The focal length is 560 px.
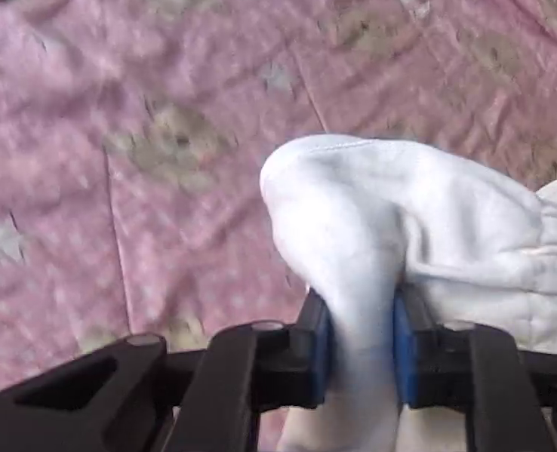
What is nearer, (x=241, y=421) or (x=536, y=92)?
(x=241, y=421)

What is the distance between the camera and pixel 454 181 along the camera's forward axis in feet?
0.523

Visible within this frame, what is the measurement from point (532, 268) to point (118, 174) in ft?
0.609

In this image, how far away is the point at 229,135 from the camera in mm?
292

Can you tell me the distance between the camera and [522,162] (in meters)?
0.360

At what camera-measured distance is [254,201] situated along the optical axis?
0.895ft

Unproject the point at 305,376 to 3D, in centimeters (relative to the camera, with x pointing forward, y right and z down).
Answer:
(9.7, 0.4, 2.7)

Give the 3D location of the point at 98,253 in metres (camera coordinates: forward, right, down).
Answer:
(0.232, -0.077, 0.012)

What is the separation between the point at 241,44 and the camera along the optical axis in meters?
0.335

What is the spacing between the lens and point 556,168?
36.9 cm

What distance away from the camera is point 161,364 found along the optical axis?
93 millimetres

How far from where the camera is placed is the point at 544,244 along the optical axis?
15.3 centimetres

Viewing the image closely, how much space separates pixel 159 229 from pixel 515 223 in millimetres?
154

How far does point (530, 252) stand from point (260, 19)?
0.264 metres

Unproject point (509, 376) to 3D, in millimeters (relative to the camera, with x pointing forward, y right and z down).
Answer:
(80, 35, 24)

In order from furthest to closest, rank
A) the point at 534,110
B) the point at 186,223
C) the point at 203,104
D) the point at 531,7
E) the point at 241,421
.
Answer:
the point at 531,7 → the point at 534,110 → the point at 203,104 → the point at 186,223 → the point at 241,421

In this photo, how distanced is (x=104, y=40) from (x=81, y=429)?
0.274 meters

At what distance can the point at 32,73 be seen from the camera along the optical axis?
26.8cm

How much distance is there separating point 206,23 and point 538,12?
320mm

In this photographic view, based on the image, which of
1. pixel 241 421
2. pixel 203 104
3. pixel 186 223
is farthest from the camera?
pixel 203 104

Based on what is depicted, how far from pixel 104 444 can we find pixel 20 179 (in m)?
0.198

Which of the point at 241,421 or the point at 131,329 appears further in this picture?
the point at 131,329

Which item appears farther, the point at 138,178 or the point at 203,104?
the point at 203,104
